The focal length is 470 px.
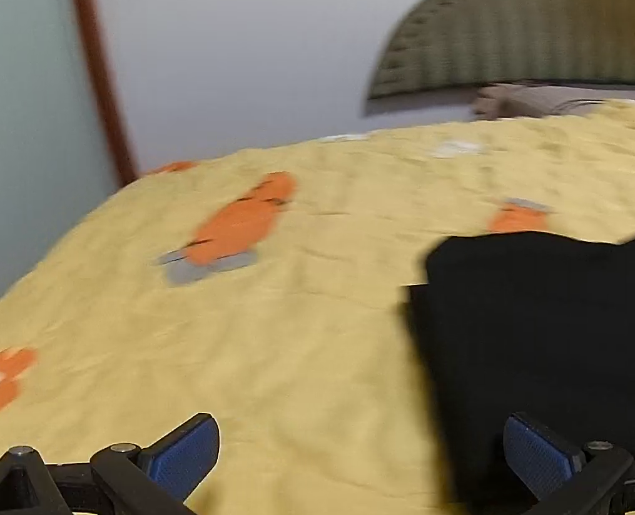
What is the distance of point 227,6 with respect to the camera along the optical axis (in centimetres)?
115.9

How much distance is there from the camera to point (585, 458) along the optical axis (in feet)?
0.273

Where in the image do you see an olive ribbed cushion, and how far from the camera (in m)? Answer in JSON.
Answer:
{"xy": [605, 22], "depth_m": 1.057}

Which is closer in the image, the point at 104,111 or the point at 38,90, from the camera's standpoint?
the point at 38,90

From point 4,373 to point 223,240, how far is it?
22.5 centimetres

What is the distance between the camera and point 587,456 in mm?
83

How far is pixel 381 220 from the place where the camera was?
0.400m

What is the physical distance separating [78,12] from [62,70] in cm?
21.5

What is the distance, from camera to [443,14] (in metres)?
1.117

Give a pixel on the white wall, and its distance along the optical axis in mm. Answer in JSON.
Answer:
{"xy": [243, 16], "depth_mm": 1173}

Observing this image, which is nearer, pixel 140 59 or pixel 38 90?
pixel 38 90

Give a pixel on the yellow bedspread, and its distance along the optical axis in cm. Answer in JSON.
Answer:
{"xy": [305, 329], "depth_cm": 28.1}

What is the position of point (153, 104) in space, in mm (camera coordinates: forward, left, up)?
(1283, 492, 460)

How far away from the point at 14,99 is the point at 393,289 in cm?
99.7

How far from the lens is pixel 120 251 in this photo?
448mm

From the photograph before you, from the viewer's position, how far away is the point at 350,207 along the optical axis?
0.438 metres

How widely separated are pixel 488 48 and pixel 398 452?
4.087 ft

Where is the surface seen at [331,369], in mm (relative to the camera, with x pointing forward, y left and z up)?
(244, -7, -59)

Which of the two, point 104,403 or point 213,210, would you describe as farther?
point 213,210

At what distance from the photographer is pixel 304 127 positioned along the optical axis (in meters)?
1.315
